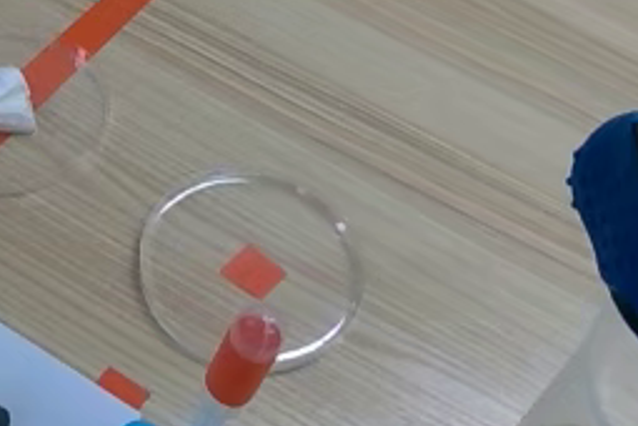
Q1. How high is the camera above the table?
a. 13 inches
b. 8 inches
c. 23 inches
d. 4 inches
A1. a

